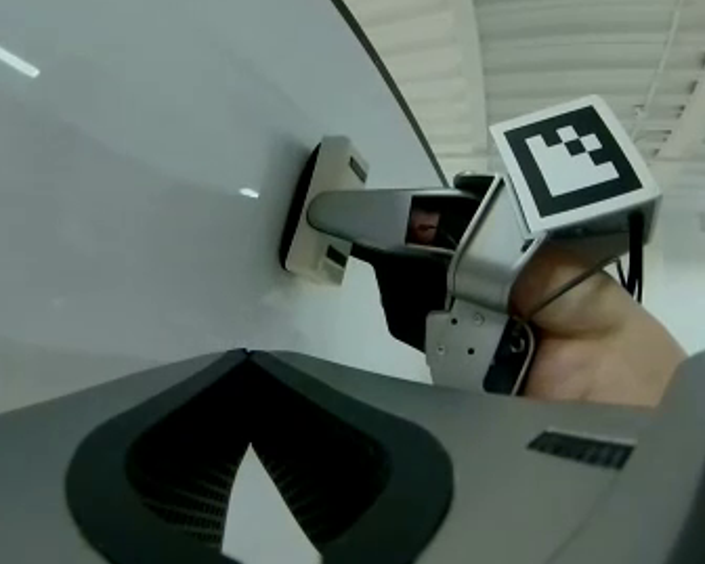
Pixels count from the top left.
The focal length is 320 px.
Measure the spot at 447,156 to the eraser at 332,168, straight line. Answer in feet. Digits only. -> 9.2
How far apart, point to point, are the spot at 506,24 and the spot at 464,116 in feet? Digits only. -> 2.8
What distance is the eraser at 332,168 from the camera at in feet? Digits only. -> 0.8
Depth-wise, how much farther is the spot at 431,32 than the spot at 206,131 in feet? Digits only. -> 4.2
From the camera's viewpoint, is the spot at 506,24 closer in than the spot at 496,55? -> yes
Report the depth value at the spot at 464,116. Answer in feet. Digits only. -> 7.2
